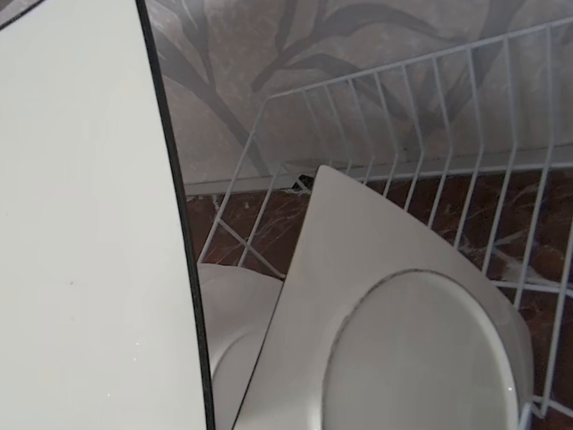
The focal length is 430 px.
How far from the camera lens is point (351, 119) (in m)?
0.55

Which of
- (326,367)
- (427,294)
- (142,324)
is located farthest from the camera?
(427,294)

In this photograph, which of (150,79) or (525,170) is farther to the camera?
(525,170)

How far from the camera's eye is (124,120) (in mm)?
187

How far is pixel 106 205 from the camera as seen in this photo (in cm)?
19.0

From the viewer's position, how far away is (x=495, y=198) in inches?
19.01

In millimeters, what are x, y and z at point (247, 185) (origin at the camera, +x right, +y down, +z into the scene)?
(-64, -41, 676)

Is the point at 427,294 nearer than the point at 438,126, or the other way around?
the point at 427,294

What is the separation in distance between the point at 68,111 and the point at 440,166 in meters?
0.43

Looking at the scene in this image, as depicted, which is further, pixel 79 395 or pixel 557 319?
pixel 557 319

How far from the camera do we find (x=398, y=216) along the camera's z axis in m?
0.30

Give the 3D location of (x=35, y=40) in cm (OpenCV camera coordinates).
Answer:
(-12.0, -8.0, 19.8)

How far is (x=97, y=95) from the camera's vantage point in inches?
7.48

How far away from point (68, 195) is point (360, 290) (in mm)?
161

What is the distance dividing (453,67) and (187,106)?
0.32 meters

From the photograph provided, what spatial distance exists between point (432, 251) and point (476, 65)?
9.01 inches

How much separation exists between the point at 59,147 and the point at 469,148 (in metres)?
0.44

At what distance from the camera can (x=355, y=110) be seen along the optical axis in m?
0.54

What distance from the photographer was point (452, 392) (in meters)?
0.28

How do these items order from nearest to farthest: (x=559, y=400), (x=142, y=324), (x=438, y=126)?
(x=142, y=324) < (x=559, y=400) < (x=438, y=126)

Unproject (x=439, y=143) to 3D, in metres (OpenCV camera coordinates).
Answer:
(0.151, -0.066, 0.536)

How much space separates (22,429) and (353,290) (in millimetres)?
190

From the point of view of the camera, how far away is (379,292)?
25.9cm
